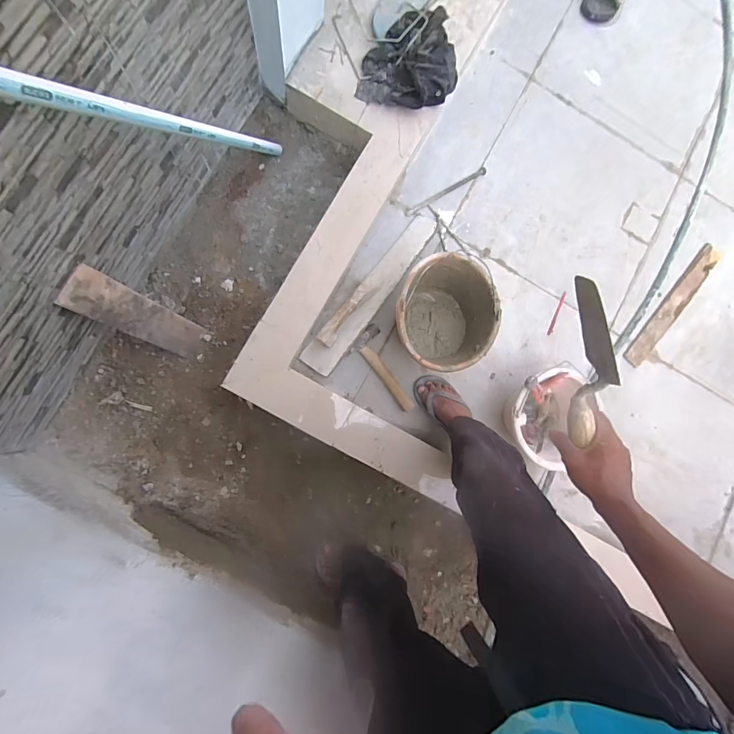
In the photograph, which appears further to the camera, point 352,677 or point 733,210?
point 733,210

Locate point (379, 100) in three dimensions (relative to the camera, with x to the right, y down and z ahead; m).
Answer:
(0.032, -0.728, 1.073)

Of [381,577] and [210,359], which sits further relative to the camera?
[210,359]

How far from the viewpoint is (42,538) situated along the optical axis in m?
0.71

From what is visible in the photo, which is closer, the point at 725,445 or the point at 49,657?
the point at 49,657

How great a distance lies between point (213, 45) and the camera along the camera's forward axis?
0.85m

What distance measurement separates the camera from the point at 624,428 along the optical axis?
121.9 centimetres

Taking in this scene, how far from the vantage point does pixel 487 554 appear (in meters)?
0.59

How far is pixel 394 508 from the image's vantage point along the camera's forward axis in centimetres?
115.5

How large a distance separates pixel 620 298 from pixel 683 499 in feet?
2.11

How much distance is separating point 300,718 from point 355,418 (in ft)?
1.91

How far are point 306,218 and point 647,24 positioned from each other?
1.31 m

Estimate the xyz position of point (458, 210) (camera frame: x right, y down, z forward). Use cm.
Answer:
(27.4, -47.2, 119.1)

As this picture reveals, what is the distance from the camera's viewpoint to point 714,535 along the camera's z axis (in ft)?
4.00

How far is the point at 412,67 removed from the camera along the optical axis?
3.474 feet

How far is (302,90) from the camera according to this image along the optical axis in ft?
3.45

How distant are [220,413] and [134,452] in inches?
9.34

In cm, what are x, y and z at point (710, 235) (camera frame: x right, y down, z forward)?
(110.9, -42.5, 128.9)

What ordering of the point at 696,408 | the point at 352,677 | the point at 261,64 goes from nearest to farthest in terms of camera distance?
the point at 352,677, the point at 261,64, the point at 696,408

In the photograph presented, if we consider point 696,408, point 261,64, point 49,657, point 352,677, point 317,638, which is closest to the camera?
point 49,657

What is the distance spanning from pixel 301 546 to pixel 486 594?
0.64m

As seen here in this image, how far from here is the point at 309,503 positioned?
3.659 feet

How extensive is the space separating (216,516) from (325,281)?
69.4 cm
